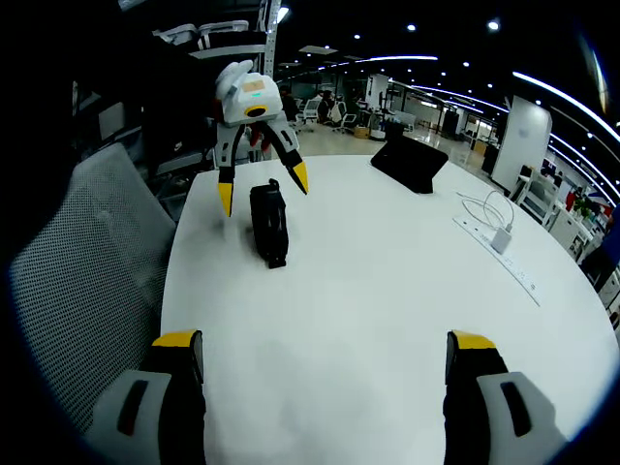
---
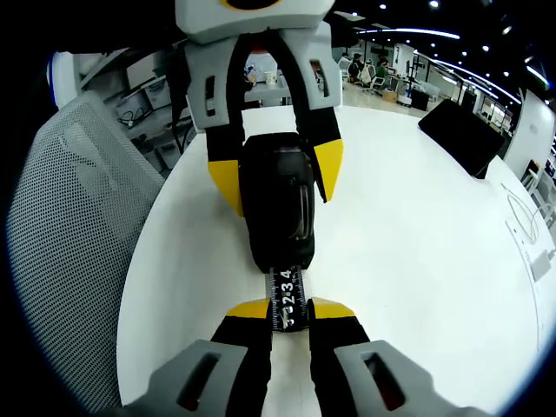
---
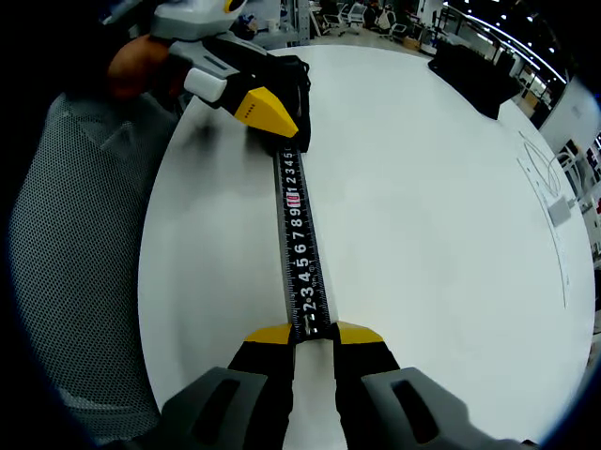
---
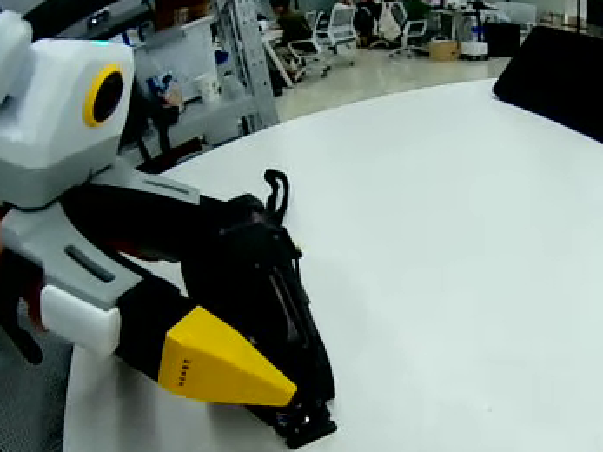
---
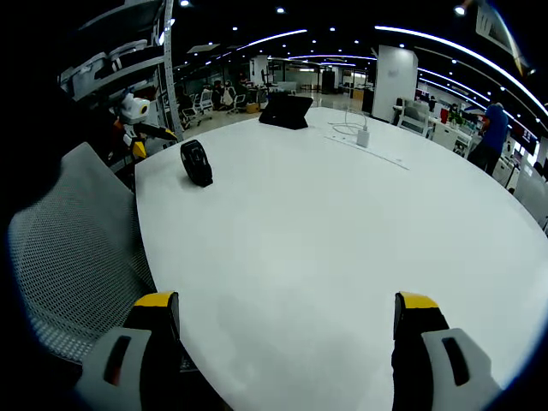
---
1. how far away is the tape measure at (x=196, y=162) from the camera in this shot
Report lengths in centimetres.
33 cm
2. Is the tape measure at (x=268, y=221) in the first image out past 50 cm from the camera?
no
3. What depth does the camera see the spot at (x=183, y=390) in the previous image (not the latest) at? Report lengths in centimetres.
12 cm
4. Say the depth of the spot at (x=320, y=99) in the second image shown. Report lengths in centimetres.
10 cm
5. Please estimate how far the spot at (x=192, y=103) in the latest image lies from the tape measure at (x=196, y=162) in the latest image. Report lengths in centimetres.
439 cm
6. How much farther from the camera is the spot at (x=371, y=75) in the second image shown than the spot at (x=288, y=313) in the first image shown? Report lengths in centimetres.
287 cm
